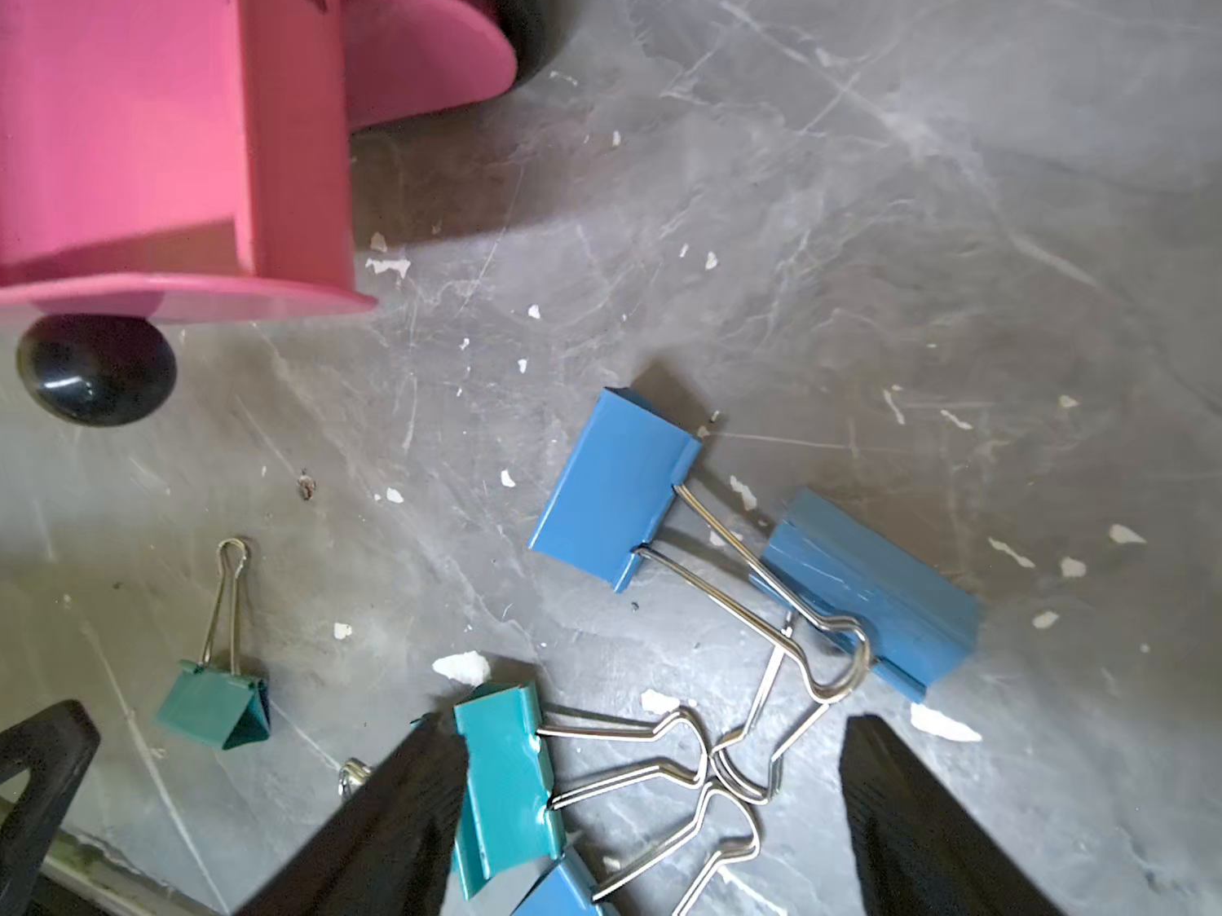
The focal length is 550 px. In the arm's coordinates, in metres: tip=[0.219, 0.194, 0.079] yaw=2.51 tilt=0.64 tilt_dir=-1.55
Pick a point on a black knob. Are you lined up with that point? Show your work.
Black knob: pixel (96, 363)
Spot straight below the gripper: (742, 628)
Error right in the picture: about -0.145 m
Error up in the picture: about 0.066 m
Picture right, in the arm's axes = (cos(yaw), sin(yaw)) = (cos(2.51), sin(2.51)) = (-0.807, 0.590)
Picture up, in the arm's axes = (-sin(yaw), cos(yaw)) = (-0.590, -0.807)
Move = error right * picture right + error up * picture up = -0.145 * (-0.807, 0.590) + 0.066 * (-0.590, -0.807) = (0.078, -0.139) m
Goal = tip + move = (0.219, 0.194) + (0.078, -0.139) = (0.297, 0.055) m
Length of the move = sqrt(0.078^2 + (-0.139)^2) = 0.159 m
Lined up (within 0.02 m)? 0.159 >= 0.02, so no
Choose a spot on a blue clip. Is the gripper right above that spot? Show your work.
Blue clip: pixel (634, 455)
Spot straight below the gripper: (742, 628)
Error right in the picture: about -0.029 m
Error up in the picture: about 0.045 m
Picture right, in the arm's axes = (cos(yaw), sin(yaw)) = (cos(2.51), sin(2.51)) = (-0.807, 0.590)
Picture up, in the arm's axes = (-sin(yaw), cos(yaw)) = (-0.590, -0.807)
Move = error right * picture right + error up * picture up = -0.029 * (-0.807, 0.590) + 0.045 * (-0.590, -0.807) = (-0.003, -0.053) m
Goal = tip + move = (0.219, 0.194) + (-0.003, -0.053) = (0.216, 0.141) m
Length of the move = sqrt((-0.003)^2 + (-0.053)^2) = 0.053 m
Lined up (within 0.02 m)? 0.053 >= 0.02, so no
